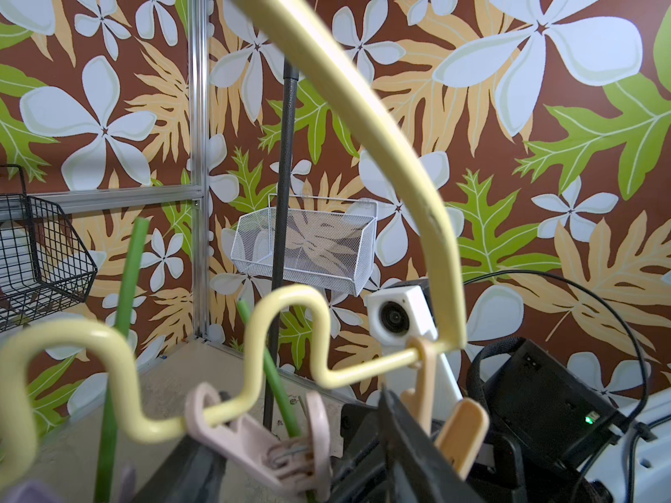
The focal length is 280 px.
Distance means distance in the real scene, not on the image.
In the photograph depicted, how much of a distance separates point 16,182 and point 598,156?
86.3 centimetres

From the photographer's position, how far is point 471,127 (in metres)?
0.50

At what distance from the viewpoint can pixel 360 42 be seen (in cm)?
52.0

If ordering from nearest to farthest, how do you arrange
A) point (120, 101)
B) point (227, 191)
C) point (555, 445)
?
point (555, 445)
point (120, 101)
point (227, 191)

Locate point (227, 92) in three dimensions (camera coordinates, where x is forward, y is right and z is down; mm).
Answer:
(632, -254, -349)

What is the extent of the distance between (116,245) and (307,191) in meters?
0.41

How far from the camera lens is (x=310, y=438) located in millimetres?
90

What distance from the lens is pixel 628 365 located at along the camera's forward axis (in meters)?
0.52

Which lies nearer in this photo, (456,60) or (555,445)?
(555,445)

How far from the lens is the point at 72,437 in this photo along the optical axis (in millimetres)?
458

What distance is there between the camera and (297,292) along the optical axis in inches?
3.54

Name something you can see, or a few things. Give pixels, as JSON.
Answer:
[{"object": "pink clothespin", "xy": [253, 439]}]

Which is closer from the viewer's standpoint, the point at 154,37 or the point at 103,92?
the point at 103,92

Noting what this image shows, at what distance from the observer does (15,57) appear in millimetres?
341

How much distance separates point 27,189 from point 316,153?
0.49 m

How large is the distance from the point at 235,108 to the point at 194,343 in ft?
1.89

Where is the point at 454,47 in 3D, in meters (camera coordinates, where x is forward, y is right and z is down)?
(0.480, 0.192, -0.314)

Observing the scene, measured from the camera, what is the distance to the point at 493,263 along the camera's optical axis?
0.54 meters
